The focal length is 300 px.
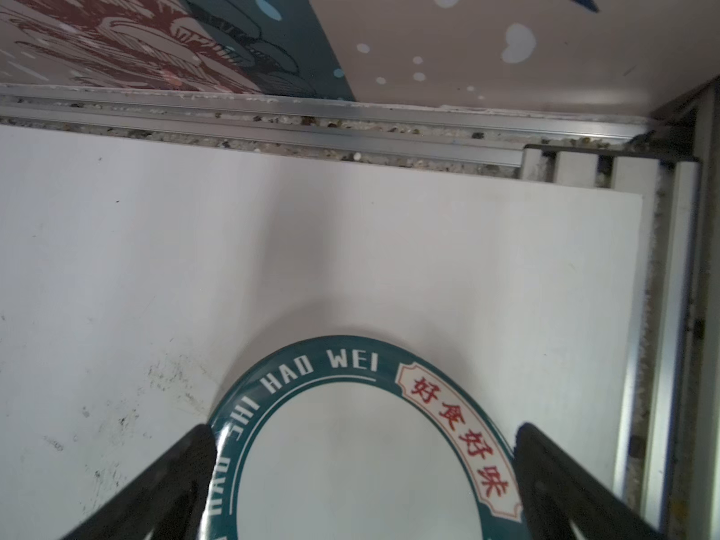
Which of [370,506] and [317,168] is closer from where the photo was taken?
[370,506]

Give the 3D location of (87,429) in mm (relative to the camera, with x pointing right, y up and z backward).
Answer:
(-189, -104, -215)

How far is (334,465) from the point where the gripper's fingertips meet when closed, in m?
0.090

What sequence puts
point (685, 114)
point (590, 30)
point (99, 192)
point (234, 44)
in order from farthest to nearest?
point (99, 192) > point (234, 44) > point (685, 114) > point (590, 30)

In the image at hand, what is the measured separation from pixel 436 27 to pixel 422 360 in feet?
0.549

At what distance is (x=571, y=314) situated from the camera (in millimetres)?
149

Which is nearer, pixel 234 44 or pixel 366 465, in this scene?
pixel 366 465

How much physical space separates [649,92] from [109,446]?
1.302 ft

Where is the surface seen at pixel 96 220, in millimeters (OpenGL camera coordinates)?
(-205, 36, -239)

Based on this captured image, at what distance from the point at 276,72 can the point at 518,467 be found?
26.7 centimetres

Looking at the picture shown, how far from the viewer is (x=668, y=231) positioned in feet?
0.497

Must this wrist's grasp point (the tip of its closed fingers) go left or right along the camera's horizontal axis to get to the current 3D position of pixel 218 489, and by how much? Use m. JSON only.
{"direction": "left", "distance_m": 0.080}

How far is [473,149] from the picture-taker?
18.8 centimetres

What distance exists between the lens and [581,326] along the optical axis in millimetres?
147

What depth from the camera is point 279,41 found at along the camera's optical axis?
0.200 m

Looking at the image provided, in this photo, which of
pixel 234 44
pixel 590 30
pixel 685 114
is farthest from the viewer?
pixel 234 44

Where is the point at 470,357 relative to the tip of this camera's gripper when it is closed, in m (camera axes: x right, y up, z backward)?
(0.057, 0.007, -0.061)

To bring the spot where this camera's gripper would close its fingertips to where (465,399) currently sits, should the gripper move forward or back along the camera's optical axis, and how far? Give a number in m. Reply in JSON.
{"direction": "forward", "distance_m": 0.045}

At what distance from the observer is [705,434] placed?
13.3cm

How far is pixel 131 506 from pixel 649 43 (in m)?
0.257

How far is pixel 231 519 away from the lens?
0.568 ft

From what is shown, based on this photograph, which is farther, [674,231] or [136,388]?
[136,388]

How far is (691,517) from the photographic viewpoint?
0.435 feet

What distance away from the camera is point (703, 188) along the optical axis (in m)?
0.150

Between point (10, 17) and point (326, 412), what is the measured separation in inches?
14.49

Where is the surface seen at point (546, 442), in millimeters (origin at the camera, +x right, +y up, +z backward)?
(51, -44, -82)

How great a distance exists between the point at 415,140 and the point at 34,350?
1.065 ft
